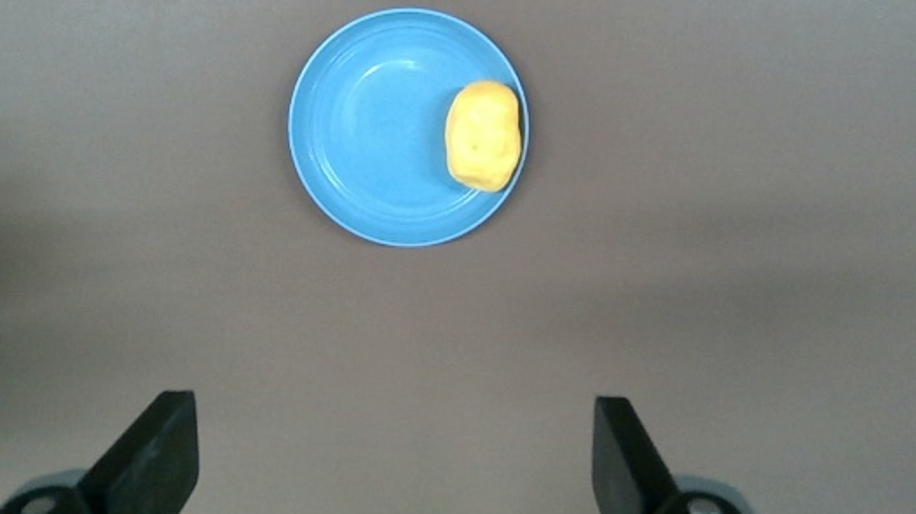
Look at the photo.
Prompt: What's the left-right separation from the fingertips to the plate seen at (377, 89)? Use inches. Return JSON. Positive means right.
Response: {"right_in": -1.7}

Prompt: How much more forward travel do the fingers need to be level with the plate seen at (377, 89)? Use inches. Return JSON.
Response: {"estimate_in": 16.7}

